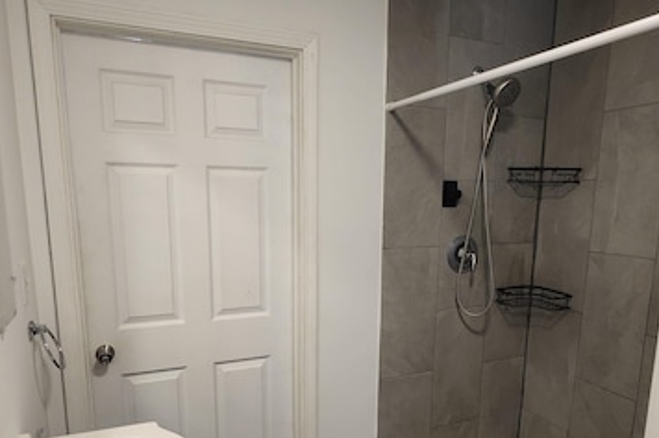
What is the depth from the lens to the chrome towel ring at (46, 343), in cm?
153.1
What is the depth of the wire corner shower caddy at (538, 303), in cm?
229.2
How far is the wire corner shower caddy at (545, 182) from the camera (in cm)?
218.4
